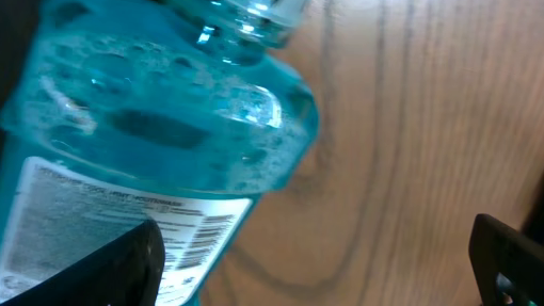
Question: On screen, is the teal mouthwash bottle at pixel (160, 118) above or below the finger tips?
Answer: above

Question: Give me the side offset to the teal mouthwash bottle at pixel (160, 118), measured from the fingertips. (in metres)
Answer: 0.033 metres left

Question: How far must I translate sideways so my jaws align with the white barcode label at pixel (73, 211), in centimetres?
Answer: 5.9 centimetres left

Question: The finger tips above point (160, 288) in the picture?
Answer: yes

